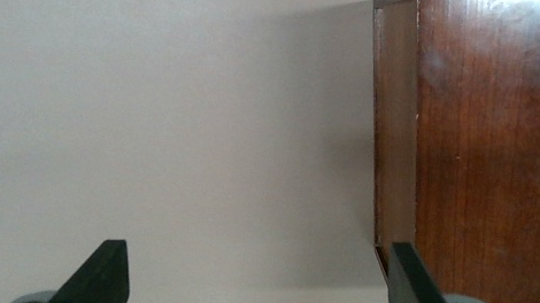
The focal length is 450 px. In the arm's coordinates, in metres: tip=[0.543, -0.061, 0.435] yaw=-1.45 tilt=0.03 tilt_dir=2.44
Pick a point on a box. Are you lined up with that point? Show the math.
Box: pixel (524, 152)
Going straight down, the gripper lands at: (286, 108)
Gap right in the image ≈ 0.215 m
Gap up in the image ≈ -0.014 m
Image right, in the arm's axes = (cos(yaw), sin(yaw)) = (cos(-1.45), sin(-1.45)) = (0.121, -0.993)
Image up, in the arm's axes = (-sin(yaw), cos(yaw)) = (0.993, 0.121)
Move = gap right × image right + gap up × image up = 0.215 × (0.121, -0.993) + (-0.014) × (0.993, 0.121) = (0.012, -0.215) m
Target = tip + move = (0.543, -0.061) + (0.012, -0.215) = (0.555, -0.276) m
Length of the move = √(0.012² + (-0.215)²) = 0.215 m
Lined up (within 0.02 m)? 0.215 ≥ 0.02, so no
